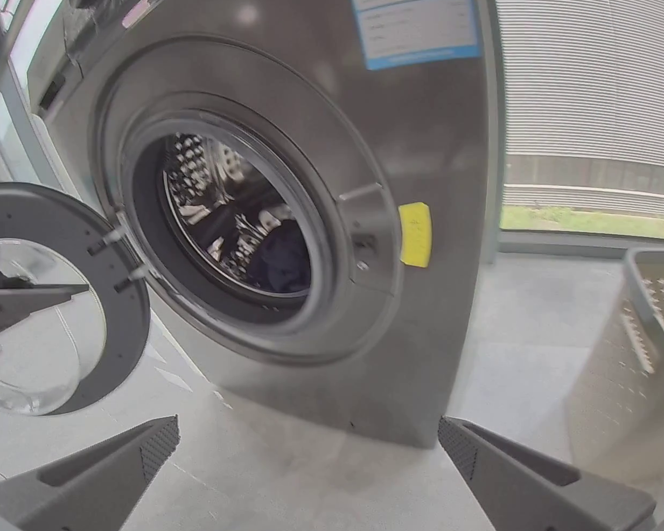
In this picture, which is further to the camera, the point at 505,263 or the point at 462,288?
the point at 505,263

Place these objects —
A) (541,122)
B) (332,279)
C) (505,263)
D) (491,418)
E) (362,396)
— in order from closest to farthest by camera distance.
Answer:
(332,279) → (362,396) → (491,418) → (541,122) → (505,263)

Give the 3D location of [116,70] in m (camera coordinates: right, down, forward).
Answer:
(-0.219, -0.211, 0.206)

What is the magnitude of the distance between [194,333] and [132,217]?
0.867 feet

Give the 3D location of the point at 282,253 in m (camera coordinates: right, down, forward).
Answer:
(-0.090, -0.022, 0.503)

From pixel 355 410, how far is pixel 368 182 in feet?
1.29

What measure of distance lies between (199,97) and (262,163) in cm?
8.7

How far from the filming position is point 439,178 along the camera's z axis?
0.607 ft

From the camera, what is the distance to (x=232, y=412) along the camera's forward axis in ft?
2.08

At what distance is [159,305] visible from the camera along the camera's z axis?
0.50 metres

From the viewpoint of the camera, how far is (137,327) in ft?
1.37

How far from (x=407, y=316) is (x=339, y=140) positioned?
0.18 m

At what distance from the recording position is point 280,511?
42.0 centimetres

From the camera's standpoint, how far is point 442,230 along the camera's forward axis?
0.21 m

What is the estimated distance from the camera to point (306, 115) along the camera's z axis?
0.637ft

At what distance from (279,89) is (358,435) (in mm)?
611

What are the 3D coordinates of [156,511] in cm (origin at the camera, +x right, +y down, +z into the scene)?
(-38.2, 55.7, 41.2)

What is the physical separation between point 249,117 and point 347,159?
0.09 metres

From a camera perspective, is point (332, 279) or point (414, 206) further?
point (332, 279)

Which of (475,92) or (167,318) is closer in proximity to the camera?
(475,92)

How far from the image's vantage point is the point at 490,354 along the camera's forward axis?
0.63m

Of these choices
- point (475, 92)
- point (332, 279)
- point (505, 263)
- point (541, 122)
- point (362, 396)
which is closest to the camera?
point (475, 92)

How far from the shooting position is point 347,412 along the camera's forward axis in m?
0.47
